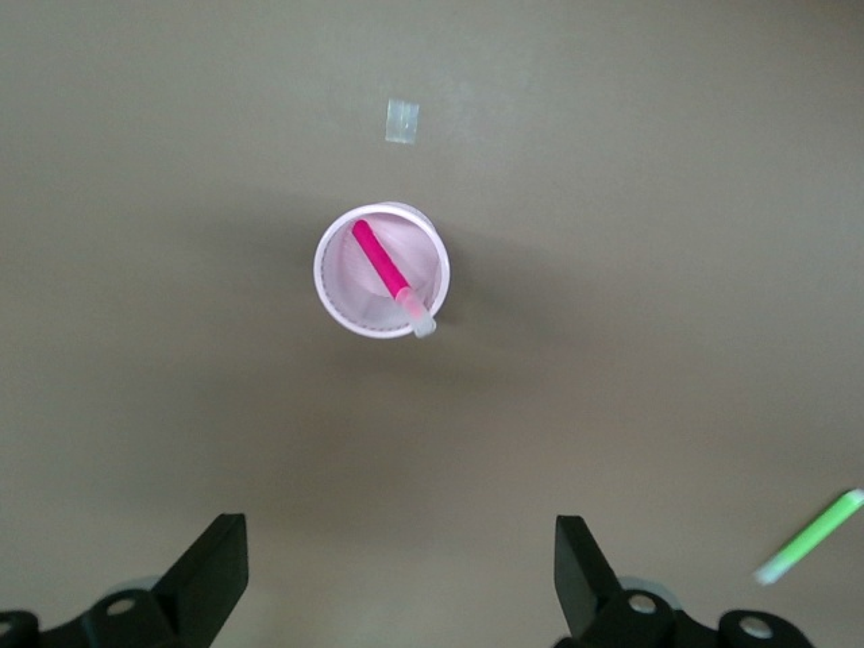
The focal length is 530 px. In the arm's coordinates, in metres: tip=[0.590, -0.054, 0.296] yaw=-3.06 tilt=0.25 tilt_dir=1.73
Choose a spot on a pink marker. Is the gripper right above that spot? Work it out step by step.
Pink marker: at (421, 320)
Spot straight below the gripper: (414, 327)
Error right in the picture ≈ 0.004 m
Error up in the picture ≈ 0.005 m
Picture right, in the arm's axes = (cos(yaw), sin(yaw)) = (cos(-3.06), sin(-3.06)) = (-0.997, -0.082)
Picture up, in the arm's axes = (-sin(yaw), cos(yaw)) = (0.082, -0.997)
Move = error right × picture right + error up × picture up = 0.004 × (-0.997, -0.082) + 0.005 × (0.082, -0.997) = (-0.004, -0.005) m
New position = tip + move = (0.590, -0.054) + (-0.004, -0.005) = (0.586, -0.059) m
Length of the move = √((-0.004)² + (-0.005)²) = 0.006 m
Lined up (within 0.02 m)? 0.006 < 0.02, so yes
